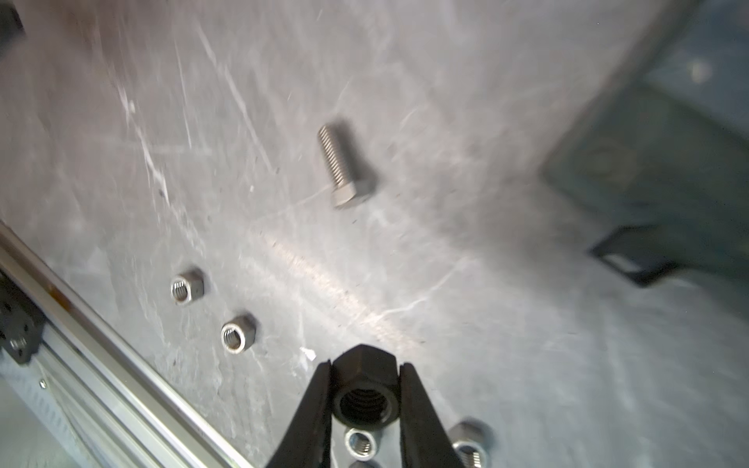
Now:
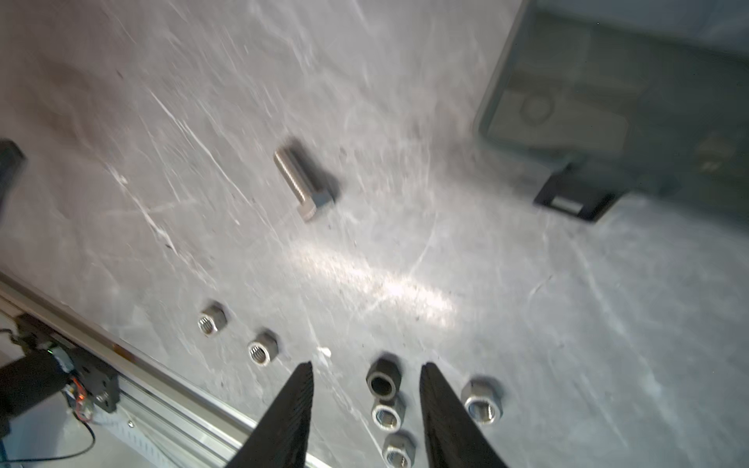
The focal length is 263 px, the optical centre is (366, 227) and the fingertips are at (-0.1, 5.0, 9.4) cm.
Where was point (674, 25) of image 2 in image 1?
out of view
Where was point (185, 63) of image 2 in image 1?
[247, 8]
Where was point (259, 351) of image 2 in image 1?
[233, 335]
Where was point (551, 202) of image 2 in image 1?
[604, 256]
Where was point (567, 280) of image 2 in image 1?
[589, 340]
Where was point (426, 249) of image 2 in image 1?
[452, 272]
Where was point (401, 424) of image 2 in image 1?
[376, 453]
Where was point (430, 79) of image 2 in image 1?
[503, 104]
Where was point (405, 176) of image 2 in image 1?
[451, 192]
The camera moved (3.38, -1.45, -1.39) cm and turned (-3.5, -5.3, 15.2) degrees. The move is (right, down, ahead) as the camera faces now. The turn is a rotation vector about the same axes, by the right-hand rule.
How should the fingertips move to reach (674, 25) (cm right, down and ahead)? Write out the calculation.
Same point in image 1: out of view, so can't triangulate
Depth ≈ 11.4 cm
Right of the camera ≈ 13.4 cm
Down from the camera ≈ -8.2 cm
From the fingertips = (right, down, depth) - fingertips = (13.4, -8.2, 11.4) - (-0.1, 5.0, 9.4) = (13.5, -13.2, 2.0) cm
If I closed now, would that point be between the fingertips? no
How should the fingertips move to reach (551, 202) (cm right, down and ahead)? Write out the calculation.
Same point in image 1: (604, 256)
Lens distortion: small
Corrected for the turn = (604, 256) rotated by (3.5, 5.3, -15.2) degrees = (650, 169)
Disparity in x = 650 - 551 = 99 px
Pixels from centre = 650 - 366 = 284 px
Depth = (focal length · move right - pixels from centre · move ahead) / disparity = (263 · 3.38 - 284 · (-1.39)) / 99 = (888.94 - (-394.76)) / 99 = 1283.7 / 99 = 13.0 cm
Right of the camera = (x - centre x) · depth / focal length = (551 - 366) · 13.0 / 263 = 9.1 cm
Down from the camera = (y - centre y) · depth / focal length = (202 - 227) · 13.0 / 263 = -1.2 cm
From the fingertips = (right, down, depth) - fingertips = (9.1, -1.2, 13.0) - (-0.1, 5.0, 9.4) = (9.2, -6.2, 3.6) cm
If I closed now, would that point be between the fingertips? no
